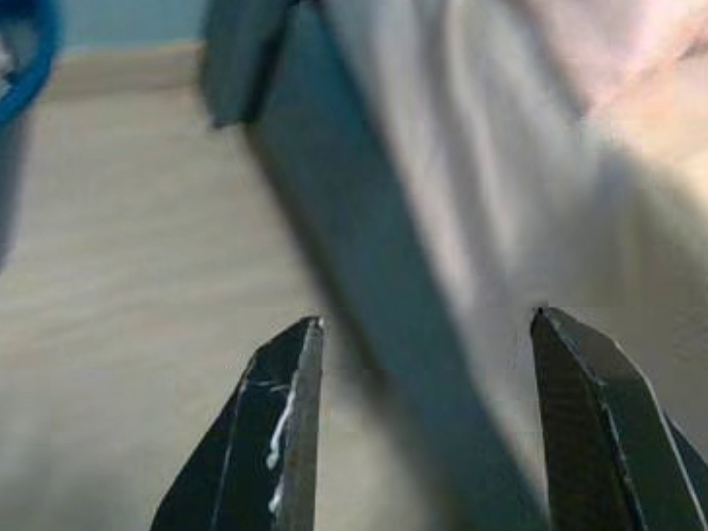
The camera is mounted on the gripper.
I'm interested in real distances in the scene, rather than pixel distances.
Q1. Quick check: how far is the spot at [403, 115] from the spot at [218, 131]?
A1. 41 cm

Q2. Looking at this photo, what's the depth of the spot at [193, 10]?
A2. 91 cm

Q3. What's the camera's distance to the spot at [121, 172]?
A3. 91 cm

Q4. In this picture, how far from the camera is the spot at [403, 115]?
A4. 64 cm

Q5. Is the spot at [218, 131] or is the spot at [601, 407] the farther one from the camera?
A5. the spot at [218, 131]

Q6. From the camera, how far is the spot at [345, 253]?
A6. 82 cm

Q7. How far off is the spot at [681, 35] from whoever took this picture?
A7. 52 cm

